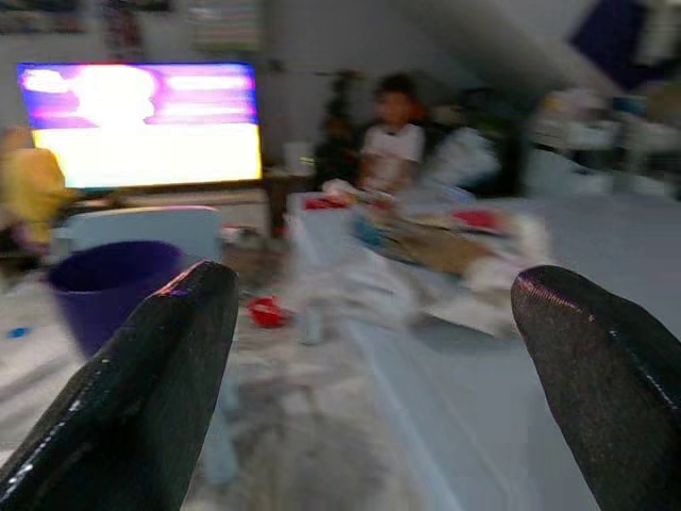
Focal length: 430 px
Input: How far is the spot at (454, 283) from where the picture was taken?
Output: 18.2 inches.
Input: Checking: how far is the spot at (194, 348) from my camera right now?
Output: 2.8 inches.
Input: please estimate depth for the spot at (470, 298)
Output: 15.6 inches.
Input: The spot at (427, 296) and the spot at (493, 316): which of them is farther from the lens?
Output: The spot at (427, 296).
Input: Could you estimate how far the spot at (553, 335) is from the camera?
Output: 3.3 inches.
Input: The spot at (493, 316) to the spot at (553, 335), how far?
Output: 11.7 inches.
